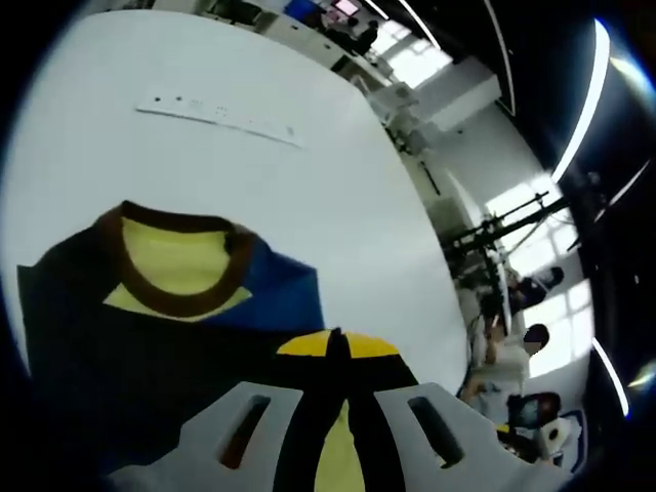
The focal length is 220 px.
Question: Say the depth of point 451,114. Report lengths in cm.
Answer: Approximately 308.5 centimeters

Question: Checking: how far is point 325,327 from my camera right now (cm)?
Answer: Approximately 22.7 centimeters

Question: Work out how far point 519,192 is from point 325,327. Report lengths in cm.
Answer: Approximately 461.1 centimeters

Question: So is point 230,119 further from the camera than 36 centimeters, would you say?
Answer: No

